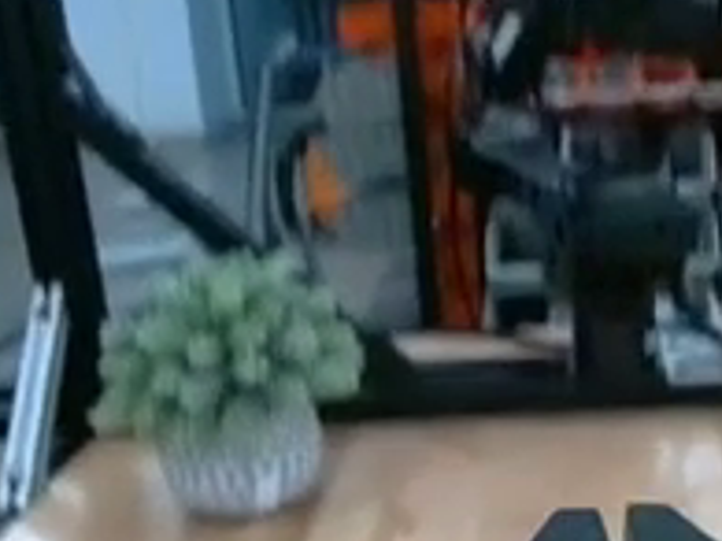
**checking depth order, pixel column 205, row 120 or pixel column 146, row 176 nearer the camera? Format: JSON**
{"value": "pixel column 146, row 176"}

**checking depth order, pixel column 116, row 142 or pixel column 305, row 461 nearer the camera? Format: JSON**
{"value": "pixel column 305, row 461"}

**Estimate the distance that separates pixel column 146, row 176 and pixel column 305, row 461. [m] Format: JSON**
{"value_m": 0.226}

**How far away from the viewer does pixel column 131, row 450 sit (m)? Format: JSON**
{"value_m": 0.815}

